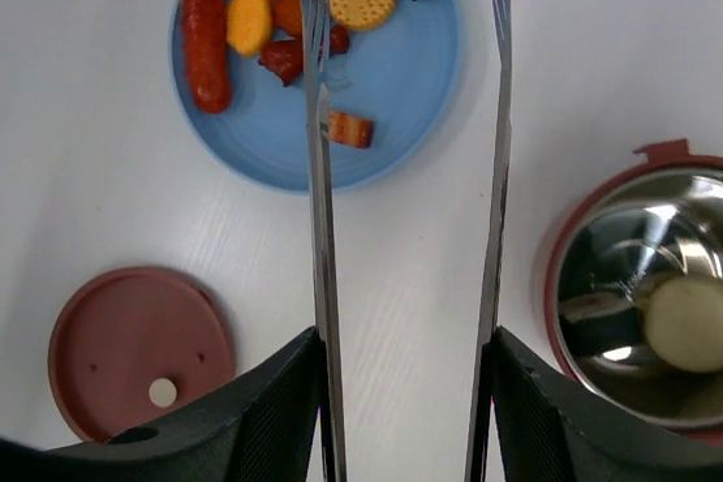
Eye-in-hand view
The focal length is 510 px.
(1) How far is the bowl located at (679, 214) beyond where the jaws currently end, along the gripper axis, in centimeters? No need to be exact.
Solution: About 15 centimeters
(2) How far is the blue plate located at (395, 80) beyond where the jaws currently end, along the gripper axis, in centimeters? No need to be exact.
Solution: About 24 centimeters
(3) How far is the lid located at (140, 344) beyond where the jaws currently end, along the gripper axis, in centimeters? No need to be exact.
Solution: About 12 centimeters
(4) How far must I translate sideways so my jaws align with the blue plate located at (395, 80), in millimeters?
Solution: Left by 10 millimeters
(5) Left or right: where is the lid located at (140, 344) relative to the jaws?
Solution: Left
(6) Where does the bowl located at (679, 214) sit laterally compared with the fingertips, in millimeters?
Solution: Right by 172 millimeters
